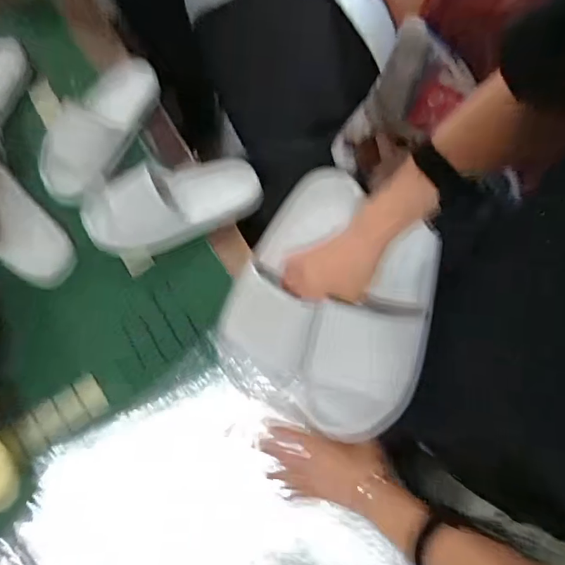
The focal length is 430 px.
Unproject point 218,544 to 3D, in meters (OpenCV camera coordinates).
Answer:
(-0.080, 0.326, 0.529)

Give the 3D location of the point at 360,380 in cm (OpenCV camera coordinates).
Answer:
(8.3, 10.5, 45.2)

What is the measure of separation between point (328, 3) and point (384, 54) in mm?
232

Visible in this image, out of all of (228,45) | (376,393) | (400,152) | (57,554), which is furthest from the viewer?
(228,45)

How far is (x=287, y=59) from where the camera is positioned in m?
1.279

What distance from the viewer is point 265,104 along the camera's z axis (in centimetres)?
136.1

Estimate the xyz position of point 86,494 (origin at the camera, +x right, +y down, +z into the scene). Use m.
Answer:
(-0.242, 0.261, 0.524)

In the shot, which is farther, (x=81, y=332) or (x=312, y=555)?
(x=81, y=332)

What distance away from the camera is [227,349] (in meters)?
0.480

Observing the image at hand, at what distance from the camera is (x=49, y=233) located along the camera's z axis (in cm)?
63.8

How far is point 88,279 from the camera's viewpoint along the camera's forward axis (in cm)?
66.1

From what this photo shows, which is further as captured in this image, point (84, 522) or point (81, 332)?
point (81, 332)

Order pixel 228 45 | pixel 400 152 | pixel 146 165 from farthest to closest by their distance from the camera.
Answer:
pixel 228 45 → pixel 400 152 → pixel 146 165

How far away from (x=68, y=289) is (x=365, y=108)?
0.691 m

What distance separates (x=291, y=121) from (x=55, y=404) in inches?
44.07

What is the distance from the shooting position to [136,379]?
584mm

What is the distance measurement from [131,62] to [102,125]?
13.6cm

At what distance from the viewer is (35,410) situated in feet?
1.938

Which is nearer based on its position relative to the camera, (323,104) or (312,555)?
(312,555)

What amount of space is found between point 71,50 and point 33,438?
0.696 metres

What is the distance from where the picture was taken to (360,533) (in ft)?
1.717

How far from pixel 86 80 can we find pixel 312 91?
2.427ft

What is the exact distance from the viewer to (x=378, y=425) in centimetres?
45.0
